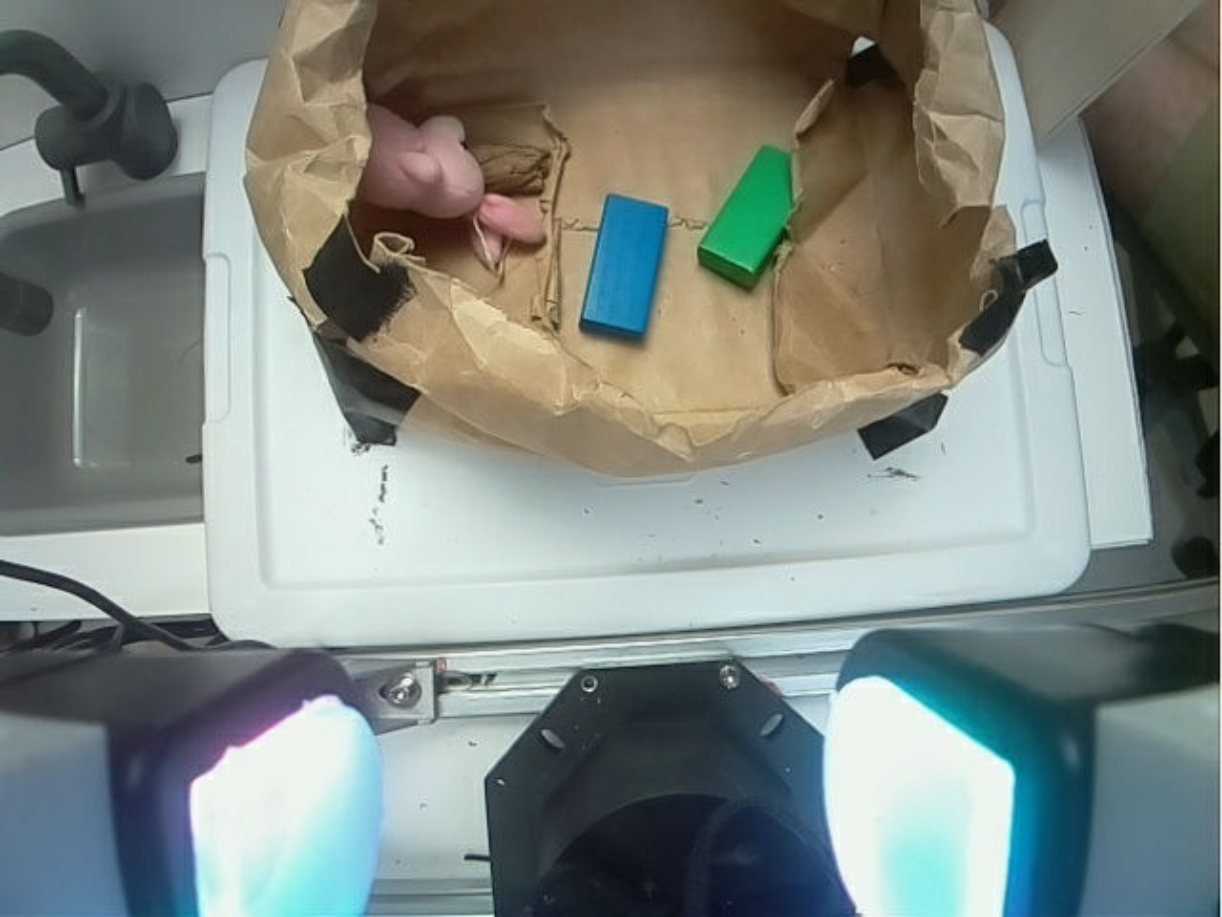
Seen from the camera, the blue block at column 625, row 266 lies at a depth of 0.282 m.
The span of the blue block at column 625, row 266 from edge to edge is 0.029 m.
The green block at column 745, row 234 has a depth from the camera of 0.281 m.
